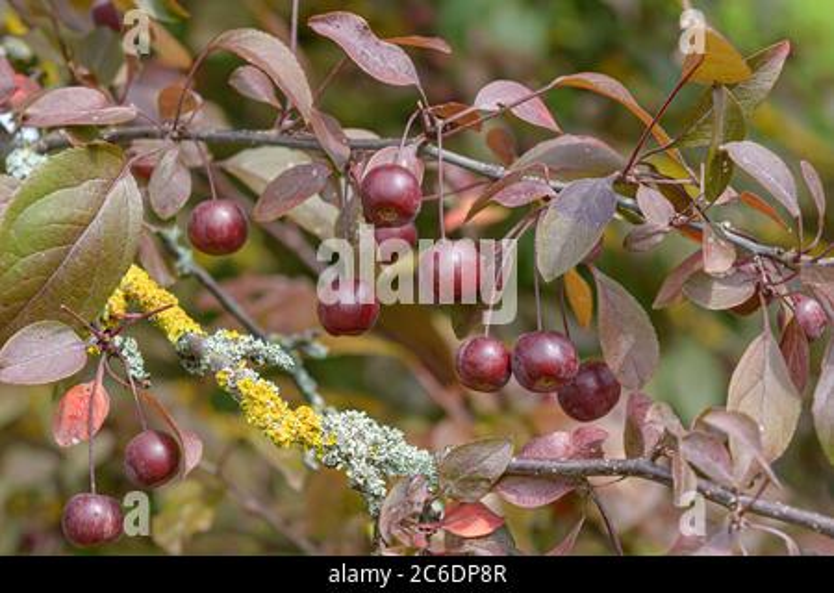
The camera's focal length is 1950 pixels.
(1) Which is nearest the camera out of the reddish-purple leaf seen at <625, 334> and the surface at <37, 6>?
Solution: the reddish-purple leaf seen at <625, 334>
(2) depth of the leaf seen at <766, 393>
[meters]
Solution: 0.454 metres
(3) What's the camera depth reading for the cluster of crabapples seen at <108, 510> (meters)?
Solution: 0.451 metres
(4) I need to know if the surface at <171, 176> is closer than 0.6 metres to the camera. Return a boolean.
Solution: true
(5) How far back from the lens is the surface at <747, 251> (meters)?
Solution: 0.465 metres
